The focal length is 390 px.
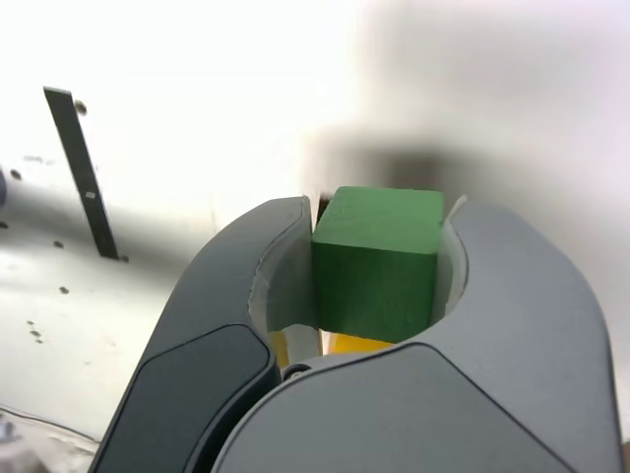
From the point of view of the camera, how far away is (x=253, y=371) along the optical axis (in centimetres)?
6.7

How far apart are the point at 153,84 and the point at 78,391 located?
1.597ft

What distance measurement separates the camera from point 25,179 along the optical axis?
0.303m

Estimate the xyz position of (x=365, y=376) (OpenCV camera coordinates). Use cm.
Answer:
(0.8, 2.1, 5.9)

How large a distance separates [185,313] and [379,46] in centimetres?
17.5

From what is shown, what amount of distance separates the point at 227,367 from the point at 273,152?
195mm

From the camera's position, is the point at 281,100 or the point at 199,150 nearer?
the point at 281,100

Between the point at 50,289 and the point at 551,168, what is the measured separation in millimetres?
449

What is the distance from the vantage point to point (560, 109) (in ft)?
0.653

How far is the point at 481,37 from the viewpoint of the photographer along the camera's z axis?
18.6 cm

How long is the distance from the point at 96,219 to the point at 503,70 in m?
0.308

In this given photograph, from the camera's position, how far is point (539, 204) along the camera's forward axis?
0.233m

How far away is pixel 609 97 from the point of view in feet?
0.628

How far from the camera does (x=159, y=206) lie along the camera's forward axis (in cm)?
29.3

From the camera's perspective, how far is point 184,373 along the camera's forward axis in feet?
0.221

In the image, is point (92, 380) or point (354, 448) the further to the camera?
point (92, 380)

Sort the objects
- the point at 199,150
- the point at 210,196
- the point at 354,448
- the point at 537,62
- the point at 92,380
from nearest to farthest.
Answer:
the point at 354,448 → the point at 537,62 → the point at 199,150 → the point at 210,196 → the point at 92,380

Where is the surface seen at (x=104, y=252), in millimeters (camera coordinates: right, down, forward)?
(-183, 14, 338)

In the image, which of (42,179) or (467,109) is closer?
(467,109)

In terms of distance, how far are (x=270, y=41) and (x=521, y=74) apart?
13.1 cm

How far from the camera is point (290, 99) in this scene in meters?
0.223

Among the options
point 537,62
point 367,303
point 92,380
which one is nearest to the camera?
point 367,303

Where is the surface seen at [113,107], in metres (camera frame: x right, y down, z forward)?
(-0.129, -0.084, 0.249)
